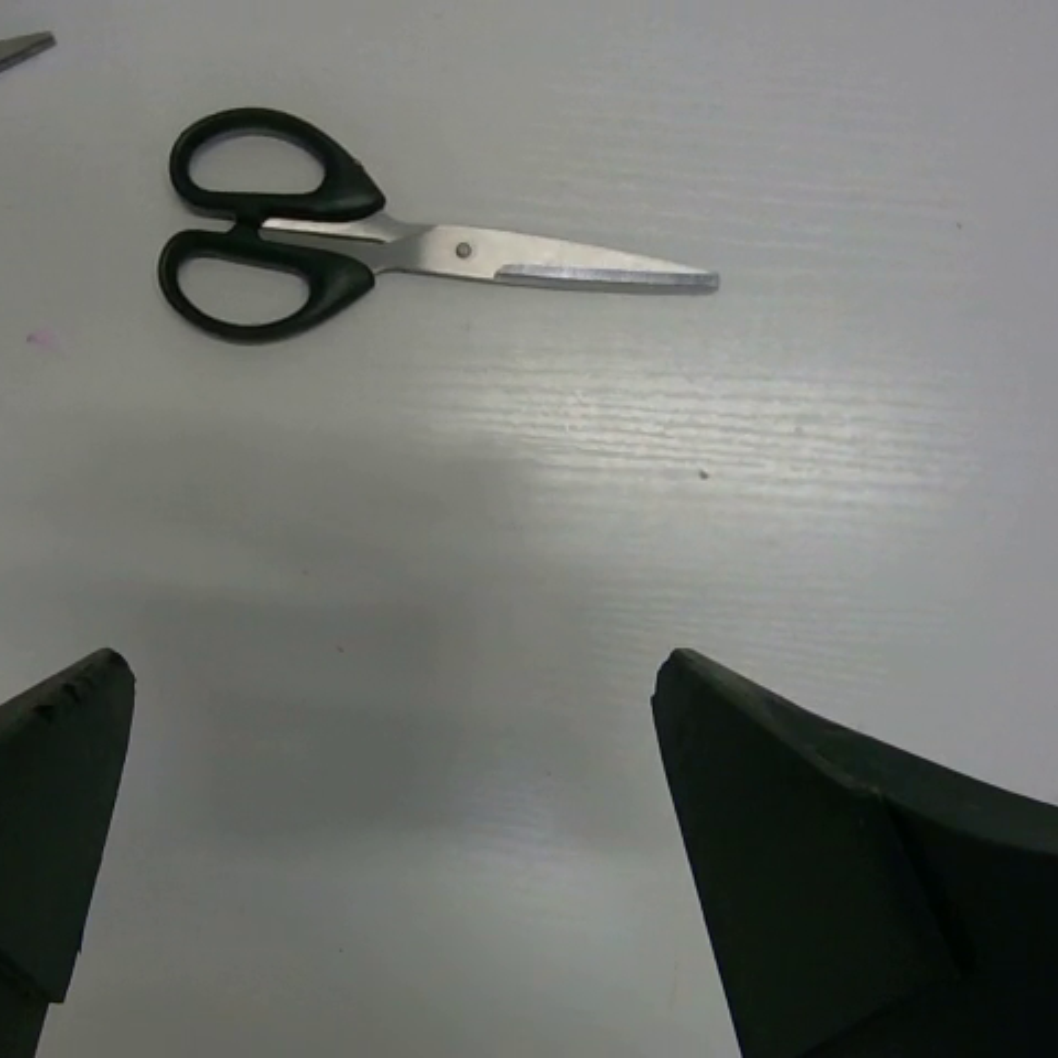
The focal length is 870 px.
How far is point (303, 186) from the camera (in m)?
0.246
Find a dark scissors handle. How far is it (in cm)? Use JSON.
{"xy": [344, 197], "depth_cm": 24.1}
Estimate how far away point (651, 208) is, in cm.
24.0
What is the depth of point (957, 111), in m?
0.231
